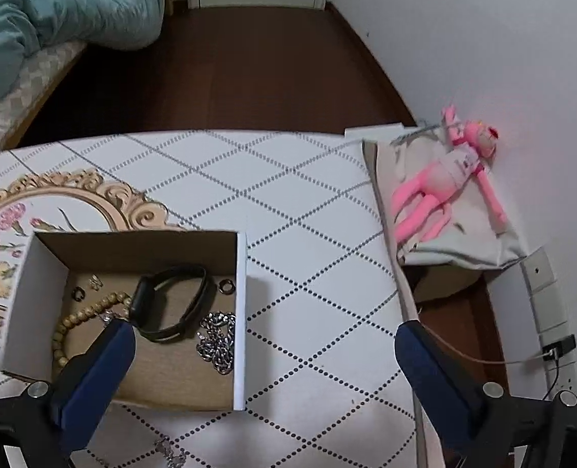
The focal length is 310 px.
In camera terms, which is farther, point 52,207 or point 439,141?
point 439,141

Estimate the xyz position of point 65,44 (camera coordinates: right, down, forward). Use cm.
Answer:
(-56.7, -49.9, 54.9)

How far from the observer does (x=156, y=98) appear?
1075 mm

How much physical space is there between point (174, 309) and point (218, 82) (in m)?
1.155

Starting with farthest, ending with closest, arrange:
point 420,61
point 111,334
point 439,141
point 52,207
point 420,61
point 439,141
point 52,207
point 111,334

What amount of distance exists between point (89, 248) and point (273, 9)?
210.6 cm

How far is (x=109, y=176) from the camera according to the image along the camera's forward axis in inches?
12.30

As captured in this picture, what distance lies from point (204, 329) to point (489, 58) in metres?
0.841

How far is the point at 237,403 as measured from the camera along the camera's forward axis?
0.155m

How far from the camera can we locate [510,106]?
55.3 cm

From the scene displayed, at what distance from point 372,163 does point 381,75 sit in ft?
3.534

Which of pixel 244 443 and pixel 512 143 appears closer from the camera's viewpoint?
pixel 244 443

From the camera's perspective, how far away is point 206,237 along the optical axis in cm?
21.7

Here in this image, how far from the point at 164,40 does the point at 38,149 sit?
4.675ft

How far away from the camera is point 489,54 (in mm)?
568

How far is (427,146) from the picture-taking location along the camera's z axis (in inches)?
29.23

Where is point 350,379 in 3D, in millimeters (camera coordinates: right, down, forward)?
(53, 119, 235)

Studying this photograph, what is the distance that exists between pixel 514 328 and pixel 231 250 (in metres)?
0.720

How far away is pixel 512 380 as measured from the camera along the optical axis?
56.2cm

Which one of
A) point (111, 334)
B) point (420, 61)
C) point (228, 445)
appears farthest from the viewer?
point (420, 61)

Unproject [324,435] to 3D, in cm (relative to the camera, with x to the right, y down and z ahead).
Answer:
(3.1, 15.8, 21.0)

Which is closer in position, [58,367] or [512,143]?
[58,367]

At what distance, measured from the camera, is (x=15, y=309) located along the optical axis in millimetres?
161
